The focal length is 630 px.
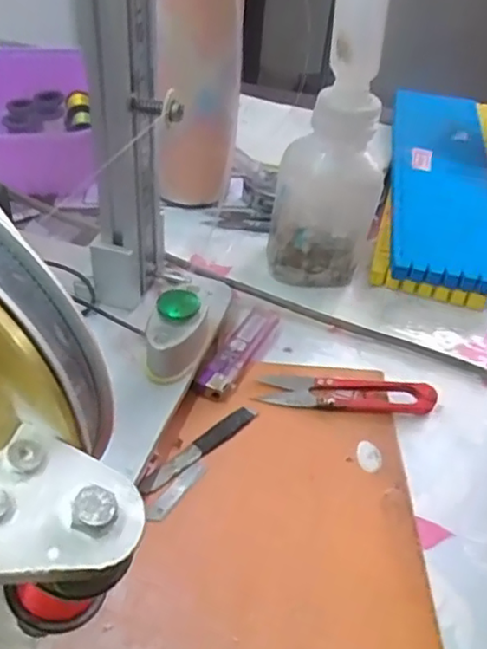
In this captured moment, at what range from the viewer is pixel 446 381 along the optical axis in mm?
382

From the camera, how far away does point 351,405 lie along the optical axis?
0.36 m

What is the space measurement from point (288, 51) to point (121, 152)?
163.0 cm

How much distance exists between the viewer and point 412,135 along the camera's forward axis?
1.873 ft

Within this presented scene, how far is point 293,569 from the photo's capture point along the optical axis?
282 millimetres

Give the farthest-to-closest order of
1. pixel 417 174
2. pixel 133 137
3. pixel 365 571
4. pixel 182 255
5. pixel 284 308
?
pixel 417 174, pixel 182 255, pixel 284 308, pixel 133 137, pixel 365 571

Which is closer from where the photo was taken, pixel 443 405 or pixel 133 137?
pixel 133 137

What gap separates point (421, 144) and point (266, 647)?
0.45 metres

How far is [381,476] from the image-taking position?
32.6 cm

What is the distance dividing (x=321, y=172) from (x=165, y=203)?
0.16 metres

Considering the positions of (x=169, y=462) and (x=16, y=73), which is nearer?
(x=169, y=462)

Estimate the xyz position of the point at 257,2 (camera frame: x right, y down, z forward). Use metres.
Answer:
(0.037, -0.841, 1.675)

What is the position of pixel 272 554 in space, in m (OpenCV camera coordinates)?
(0.013, 0.106, 0.287)

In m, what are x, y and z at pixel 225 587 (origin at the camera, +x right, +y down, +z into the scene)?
(-0.008, 0.115, 0.273)

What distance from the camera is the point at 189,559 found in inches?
11.05

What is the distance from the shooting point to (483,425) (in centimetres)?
36.1

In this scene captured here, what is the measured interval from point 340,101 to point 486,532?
0.816 ft

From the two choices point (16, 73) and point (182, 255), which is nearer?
point (182, 255)

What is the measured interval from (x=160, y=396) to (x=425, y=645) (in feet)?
0.55

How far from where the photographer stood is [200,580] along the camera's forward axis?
27.4 cm

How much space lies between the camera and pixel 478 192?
1.749 ft

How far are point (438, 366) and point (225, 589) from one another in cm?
19.6

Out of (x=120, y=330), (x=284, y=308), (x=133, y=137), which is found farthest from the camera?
(x=284, y=308)
